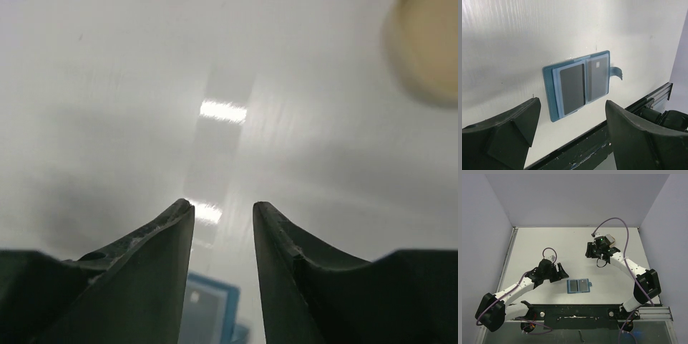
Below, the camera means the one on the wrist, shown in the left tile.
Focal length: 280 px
[request] How far must you still advance to be level with the tan oval dish @ (424,54)?
[reply] ~141 mm
[request] How far should you strafe to line up with the tan oval dish @ (424,54)?
[reply] 166 mm right
